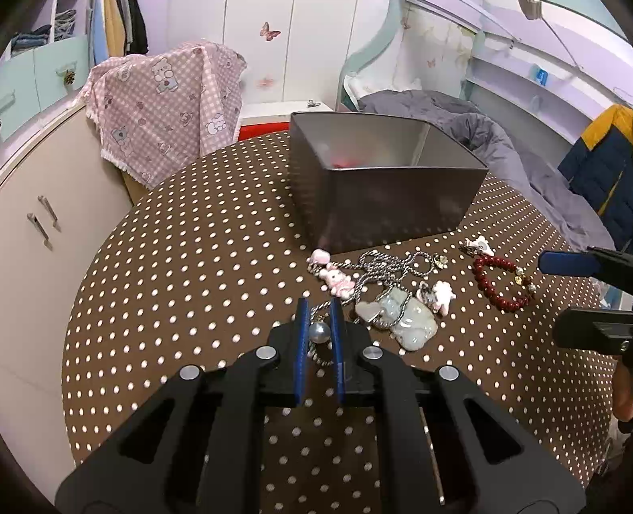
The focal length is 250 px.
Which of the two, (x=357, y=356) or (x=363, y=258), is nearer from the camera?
(x=357, y=356)

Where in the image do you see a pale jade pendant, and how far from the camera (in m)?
[410, 321], 0.135 m

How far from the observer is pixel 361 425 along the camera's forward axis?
0.332 ft

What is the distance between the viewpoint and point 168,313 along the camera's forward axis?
0.13 m

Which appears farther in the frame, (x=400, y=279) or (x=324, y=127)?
(x=324, y=127)

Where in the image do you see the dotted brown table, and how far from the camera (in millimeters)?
(197, 277), 148 millimeters

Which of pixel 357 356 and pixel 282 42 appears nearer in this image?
pixel 357 356

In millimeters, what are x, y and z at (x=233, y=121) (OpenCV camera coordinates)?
(-417, -667, 1054)

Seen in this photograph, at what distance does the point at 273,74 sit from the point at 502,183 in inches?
58.33

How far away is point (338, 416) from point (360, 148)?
214 millimetres

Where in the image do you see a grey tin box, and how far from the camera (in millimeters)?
(390, 204), 150 millimeters

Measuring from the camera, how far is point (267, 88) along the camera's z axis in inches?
50.56

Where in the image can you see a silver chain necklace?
(382, 265)

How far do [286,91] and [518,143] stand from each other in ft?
4.76

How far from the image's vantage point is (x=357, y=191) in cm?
13.3

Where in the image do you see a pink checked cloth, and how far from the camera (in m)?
(165, 112), 0.633 m

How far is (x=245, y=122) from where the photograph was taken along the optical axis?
1158mm

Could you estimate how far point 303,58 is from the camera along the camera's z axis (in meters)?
1.18

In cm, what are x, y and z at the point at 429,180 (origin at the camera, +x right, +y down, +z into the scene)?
(7.2, -4.9, 14.2)

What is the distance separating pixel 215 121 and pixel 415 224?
77.8 centimetres

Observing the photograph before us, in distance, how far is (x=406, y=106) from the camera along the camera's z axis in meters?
1.15

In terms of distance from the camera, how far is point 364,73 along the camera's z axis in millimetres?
1315
